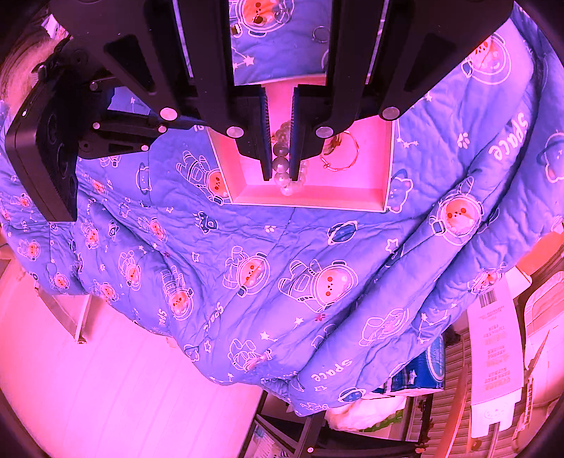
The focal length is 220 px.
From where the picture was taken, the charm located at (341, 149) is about 24.0 cm away.
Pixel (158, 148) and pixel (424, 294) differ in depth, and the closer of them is pixel (424, 294).
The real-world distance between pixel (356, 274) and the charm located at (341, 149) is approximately 16.6 cm.
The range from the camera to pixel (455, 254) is 20.2 cm.
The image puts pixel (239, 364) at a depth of 31.9 cm.
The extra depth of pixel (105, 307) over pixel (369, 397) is 64.4 cm.
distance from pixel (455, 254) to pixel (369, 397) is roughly 41.0 cm
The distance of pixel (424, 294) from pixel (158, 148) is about 48.8 cm.
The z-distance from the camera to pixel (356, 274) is 28.3 cm.
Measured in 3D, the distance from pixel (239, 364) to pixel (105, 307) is 134.0 cm.
